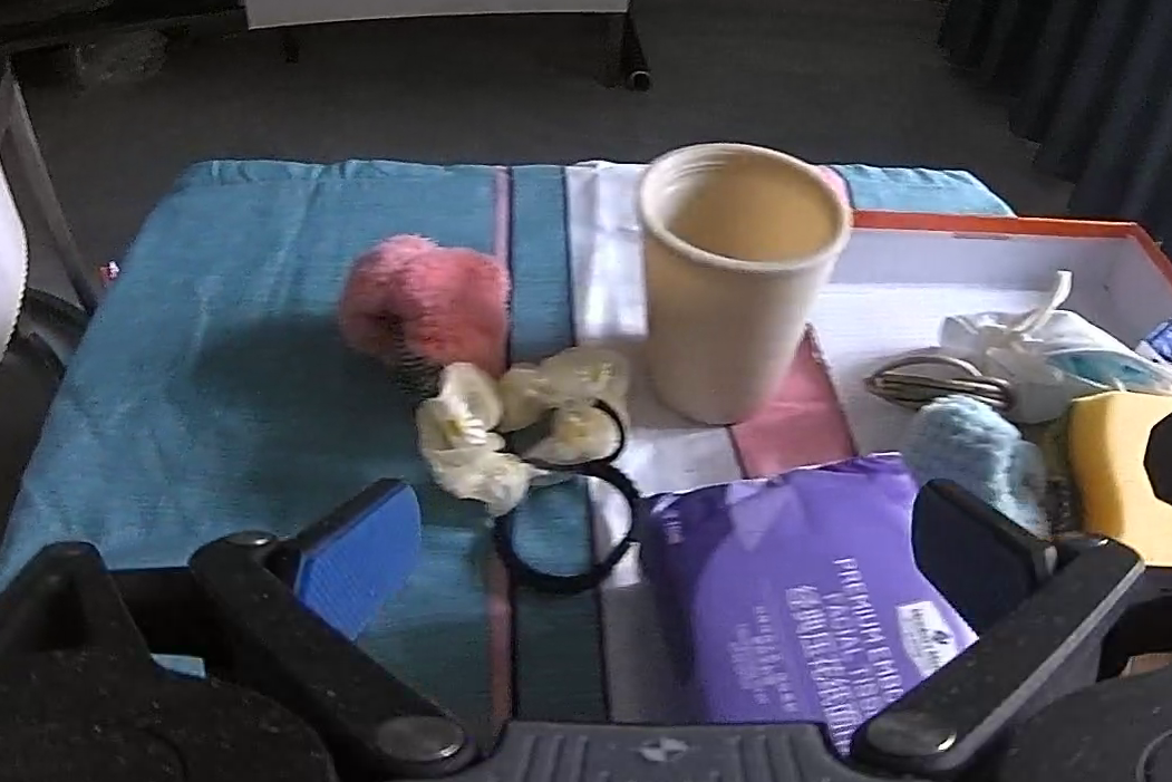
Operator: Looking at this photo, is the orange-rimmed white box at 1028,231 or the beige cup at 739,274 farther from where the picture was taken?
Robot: The orange-rimmed white box.
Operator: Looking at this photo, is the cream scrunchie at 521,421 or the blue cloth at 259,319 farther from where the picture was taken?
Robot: The blue cloth.
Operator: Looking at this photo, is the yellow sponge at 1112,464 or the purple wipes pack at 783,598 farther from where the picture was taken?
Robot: The yellow sponge.
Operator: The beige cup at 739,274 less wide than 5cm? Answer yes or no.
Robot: No.
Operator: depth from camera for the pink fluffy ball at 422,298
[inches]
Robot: 13in.
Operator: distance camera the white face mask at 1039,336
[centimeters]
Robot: 35cm.
